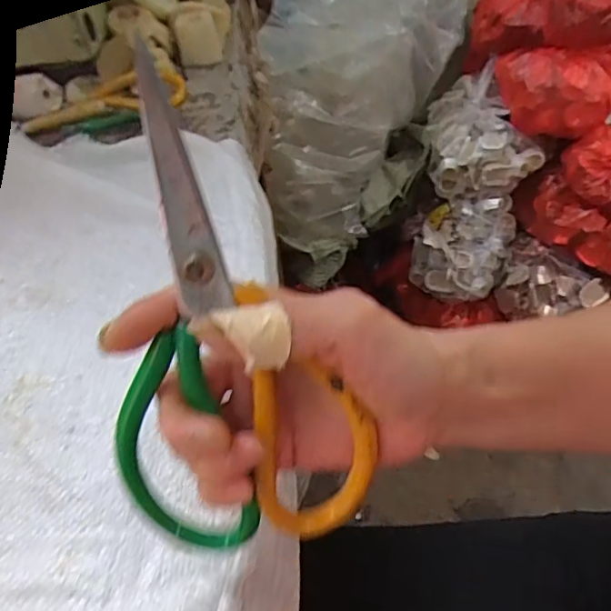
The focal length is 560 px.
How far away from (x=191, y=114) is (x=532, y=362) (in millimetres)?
389

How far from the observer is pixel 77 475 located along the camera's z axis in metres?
0.287

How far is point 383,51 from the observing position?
0.920m

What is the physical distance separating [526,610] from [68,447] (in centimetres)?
31.5

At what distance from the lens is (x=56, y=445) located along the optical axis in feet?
0.992

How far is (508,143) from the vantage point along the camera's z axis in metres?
0.995

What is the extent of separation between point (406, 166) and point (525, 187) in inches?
8.82

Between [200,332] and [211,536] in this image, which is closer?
[200,332]

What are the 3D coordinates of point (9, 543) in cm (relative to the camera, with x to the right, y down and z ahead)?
(-14.4, 11.5, 27.1)

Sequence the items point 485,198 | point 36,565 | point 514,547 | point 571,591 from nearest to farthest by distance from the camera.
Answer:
point 36,565 → point 571,591 → point 514,547 → point 485,198

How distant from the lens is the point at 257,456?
8.46 inches

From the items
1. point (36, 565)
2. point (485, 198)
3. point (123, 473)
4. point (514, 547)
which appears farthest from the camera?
point (485, 198)

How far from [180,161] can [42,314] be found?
227 mm

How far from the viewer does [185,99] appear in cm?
49.8

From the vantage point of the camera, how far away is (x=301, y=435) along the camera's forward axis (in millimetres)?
237

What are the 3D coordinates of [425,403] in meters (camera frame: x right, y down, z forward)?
(0.046, 0.037, 0.212)

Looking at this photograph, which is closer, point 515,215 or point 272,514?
point 272,514

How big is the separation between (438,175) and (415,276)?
7.87 inches

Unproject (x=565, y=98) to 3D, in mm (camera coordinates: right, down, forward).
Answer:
(437, -347, 936)

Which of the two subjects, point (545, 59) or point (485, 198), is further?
point (485, 198)

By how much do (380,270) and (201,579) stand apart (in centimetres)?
101.5

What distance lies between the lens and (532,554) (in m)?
0.402

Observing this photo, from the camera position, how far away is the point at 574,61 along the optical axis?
958mm
